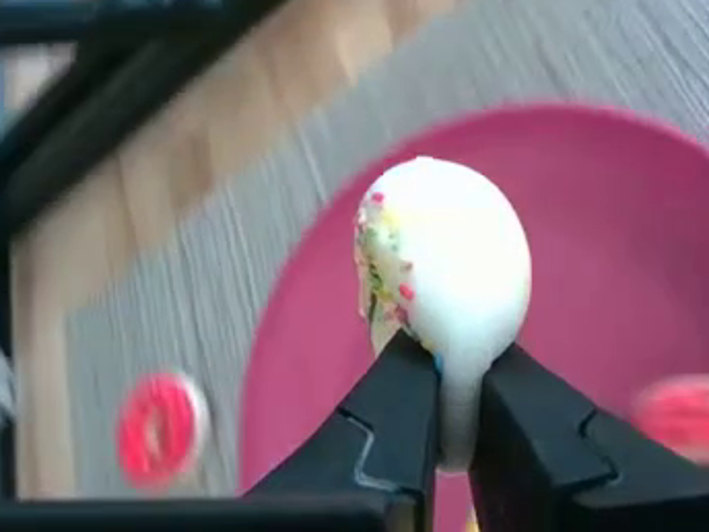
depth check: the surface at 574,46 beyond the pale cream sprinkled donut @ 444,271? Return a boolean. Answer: true
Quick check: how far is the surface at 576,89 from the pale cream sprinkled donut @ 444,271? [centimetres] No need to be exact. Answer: 17
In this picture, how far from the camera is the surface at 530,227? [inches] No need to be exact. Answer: 9
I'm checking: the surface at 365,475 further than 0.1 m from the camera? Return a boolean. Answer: false
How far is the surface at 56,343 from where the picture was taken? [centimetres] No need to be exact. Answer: 40
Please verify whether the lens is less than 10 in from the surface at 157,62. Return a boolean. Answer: false
